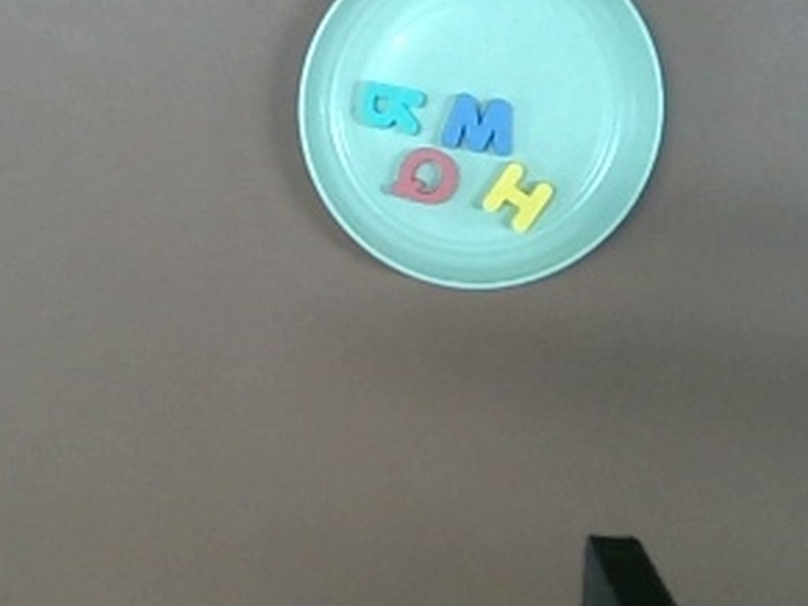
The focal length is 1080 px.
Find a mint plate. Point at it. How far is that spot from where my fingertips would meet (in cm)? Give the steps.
Where the fingertips would meet: pixel (268, 588), depth ≈ 16.4 cm
Mint plate: pixel (478, 4), depth ≈ 60.3 cm
Forward = object depth - fingertip depth = 60.3 - 16.4 = 43.9 cm
Right of the fingertips ≈ 9.0 cm
Down from the fingertips ≈ -16.1 cm
Distance = sqrt(forward^2 + right^2 + down^2) = sqrt(43.9^2 + 9.0^2 + (-16.1)^2) = 47.6 cm
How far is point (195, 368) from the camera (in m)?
0.643
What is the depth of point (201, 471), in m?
0.652
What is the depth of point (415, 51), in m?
0.608
